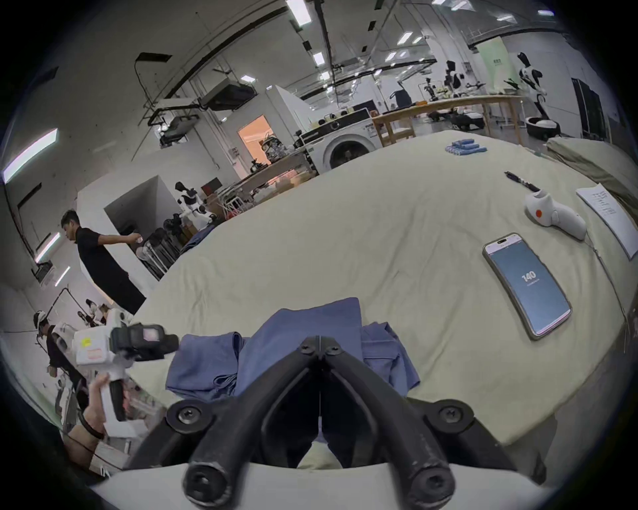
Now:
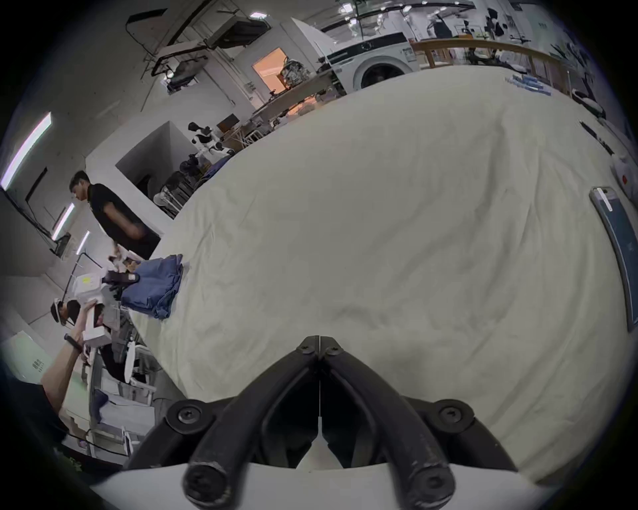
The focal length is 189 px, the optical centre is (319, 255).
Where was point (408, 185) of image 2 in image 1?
[337, 274]
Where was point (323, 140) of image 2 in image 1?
[290, 230]
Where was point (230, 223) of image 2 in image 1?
[219, 295]
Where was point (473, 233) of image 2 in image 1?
[368, 303]
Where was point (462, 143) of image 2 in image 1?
[380, 235]
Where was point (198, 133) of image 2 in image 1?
[184, 194]
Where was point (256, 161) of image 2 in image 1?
[238, 240]
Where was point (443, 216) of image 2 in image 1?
[352, 294]
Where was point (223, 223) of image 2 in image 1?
[213, 294]
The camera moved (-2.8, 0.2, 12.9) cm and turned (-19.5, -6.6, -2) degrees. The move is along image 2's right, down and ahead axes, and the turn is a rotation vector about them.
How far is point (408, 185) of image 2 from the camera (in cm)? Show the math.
Same point in image 1: (337, 274)
Lens distortion: too large to triangulate
Depth by eye: about 18.2 cm
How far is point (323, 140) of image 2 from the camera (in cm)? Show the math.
Same point in image 1: (290, 230)
Lens distortion: too large to triangulate
Depth by eye: about 38.6 cm
